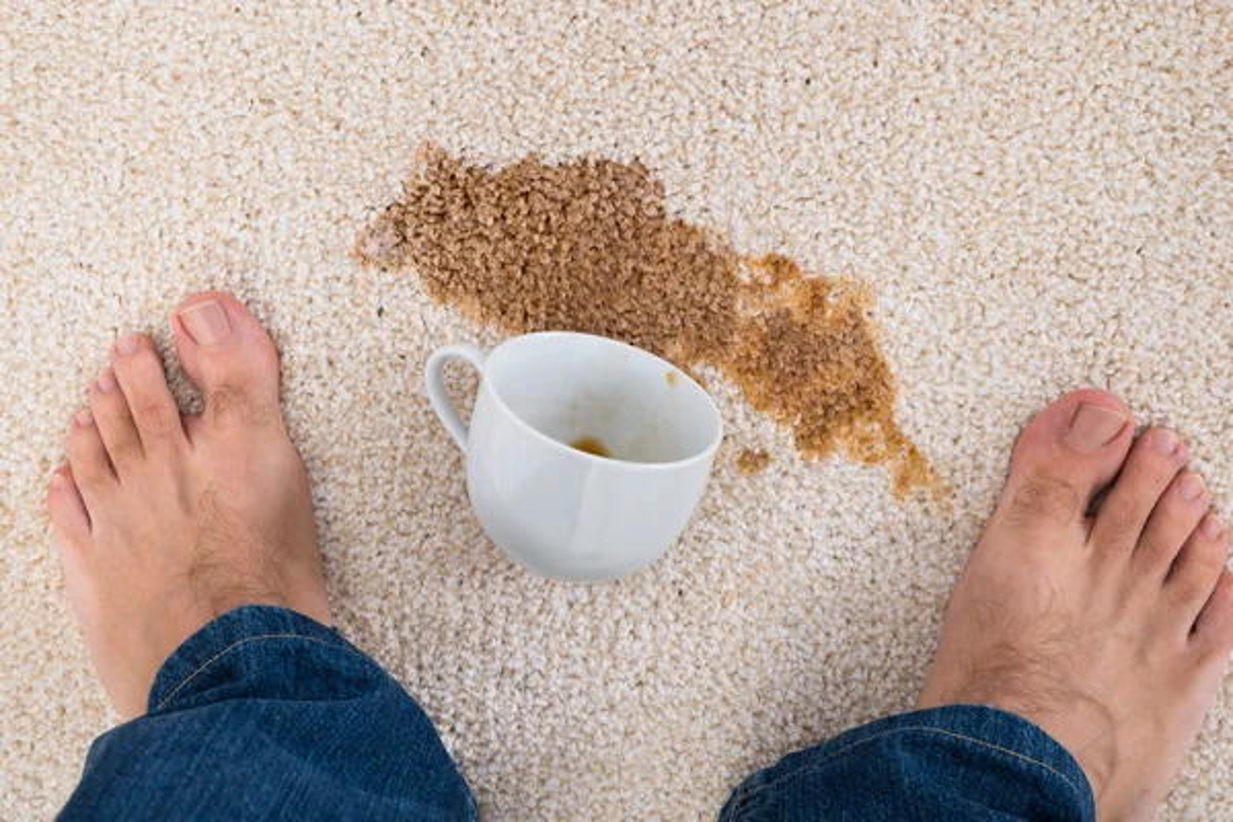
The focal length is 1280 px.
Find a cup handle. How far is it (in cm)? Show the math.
Pixel: (440, 385)
Opposite edges: (453, 346), (463, 453)
Apparent span = sqrt((463 - 453)**2 + (453 - 346)**2) = 107 px
Physical span ~ 3.9 cm
Distance from the camera = focal length * physical span / apparent span = 1280 * 3.9 / 107 = 46.7 cm
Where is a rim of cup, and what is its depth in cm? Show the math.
Pixel: (607, 459)
Opposite edges: (486, 366), (722, 440)
Apparent span = sqrt((722 - 486)**2 + (440 - 366)**2) = 247 px
Physical span ~ 8.8 cm
Distance from the camera = focal length * physical span / apparent span = 1280 * 8.8 / 247 = 45.6 cm
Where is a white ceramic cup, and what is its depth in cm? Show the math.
Pixel: (568, 479)
Opposite edges: (426, 375), (695, 506)
Apparent span = sqrt((695 - 426)**2 + (506 - 375)**2) = 299 px
Physical span ~ 10.5 cm
Distance from the camera = focal length * physical span / apparent span = 1280 * 10.5 / 299 = 44.9 cm
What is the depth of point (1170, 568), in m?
0.517
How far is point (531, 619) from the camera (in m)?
0.510
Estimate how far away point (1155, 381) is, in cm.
50.8
